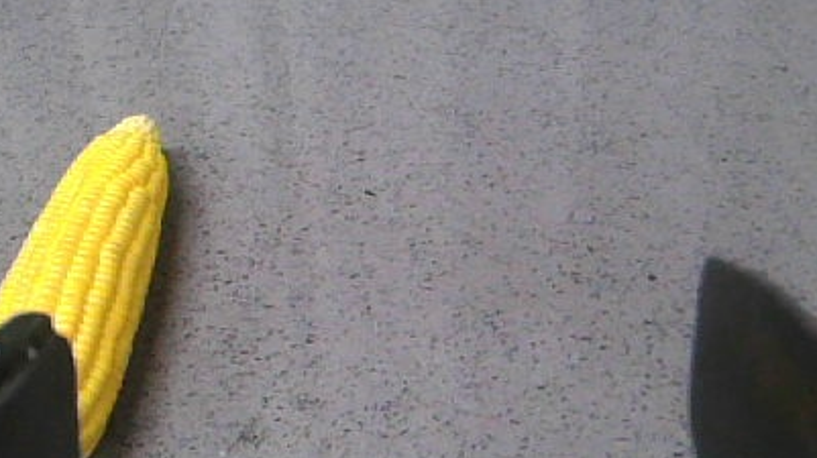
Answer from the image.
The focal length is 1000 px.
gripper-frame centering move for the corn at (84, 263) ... Left 0.106 m, down 0.107 m.
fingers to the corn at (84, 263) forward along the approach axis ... 0.215 m.
